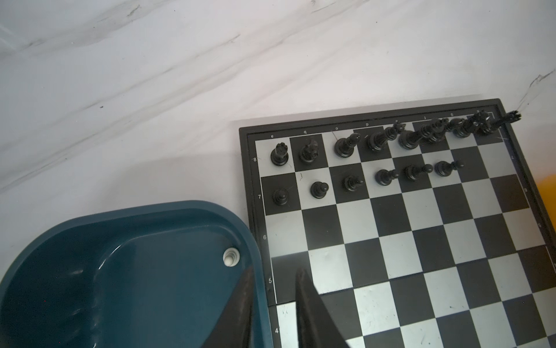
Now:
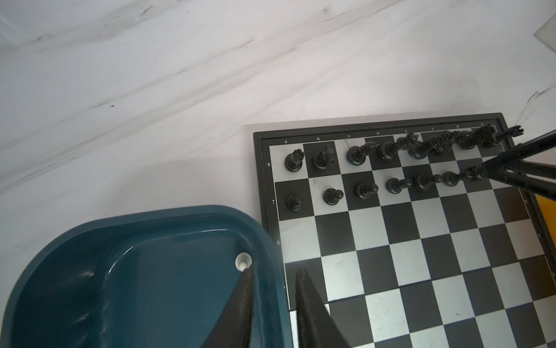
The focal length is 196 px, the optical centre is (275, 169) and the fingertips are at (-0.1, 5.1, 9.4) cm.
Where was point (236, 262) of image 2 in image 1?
[223, 258]
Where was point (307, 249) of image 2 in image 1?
[293, 243]
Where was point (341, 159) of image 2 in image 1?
[329, 152]
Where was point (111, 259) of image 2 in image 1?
[101, 256]
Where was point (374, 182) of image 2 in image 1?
[363, 174]
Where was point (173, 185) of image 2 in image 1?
[162, 183]
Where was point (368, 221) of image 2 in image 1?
[356, 214]
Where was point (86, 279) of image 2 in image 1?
[75, 277]
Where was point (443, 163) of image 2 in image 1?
[436, 153]
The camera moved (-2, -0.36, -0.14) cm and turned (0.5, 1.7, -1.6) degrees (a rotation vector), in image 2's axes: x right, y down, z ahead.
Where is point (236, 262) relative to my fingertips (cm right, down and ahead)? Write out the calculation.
In image 1: (223, 258)
Lens distortion: small
Corrected for the turn = (223, 258) rotated by (-0.5, -1.7, 1.6) degrees = (214, 259)
Disparity in x = 214 - 236 = -22 px
Pixels from centre = 214 - 275 = -61 px
Depth = (focal length * move right - pixels from centre * move ahead) / disparity = (196 * (-2) - (-61) * (-0.14)) / (-22) = (-392 - 8.54) / (-22) = -400.54 / (-22) = 18.2 cm
Right of the camera ~ -3.6 cm
Down from the camera ~ 8.1 cm
Offset = (right, down, depth) - fingertips = (-3.6, 8.1, 18.2) - (-0.1, 5.1, 9.4) = (-3.5, 3.0, 8.8) cm
Would closing now pinch that exact spot? no
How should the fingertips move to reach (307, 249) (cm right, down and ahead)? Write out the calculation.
In image 1: (293, 243)
Lens distortion: small
Corrected for the turn = (293, 243) rotated by (-0.5, -1.7, 1.6) degrees = (285, 245)
Disparity in x = 285 - 307 = -22 px
Pixels from centre = 285 - 275 = 10 px
Depth = (focal length * move right - pixels from centre * move ahead) / disparity = (196 * (-2) - 10 * (-0.14)) / (-22) = (-392 - (-1.4)) / (-22) = -390.6 / (-22) = 17.8 cm
Right of the camera ~ 2.9 cm
Down from the camera ~ 6.8 cm
Offset = (right, down, depth) - fingertips = (2.9, 6.8, 17.8) - (-0.1, 5.1, 9.4) = (3.0, 1.7, 8.4) cm
Would closing now pinch that exact spot? no
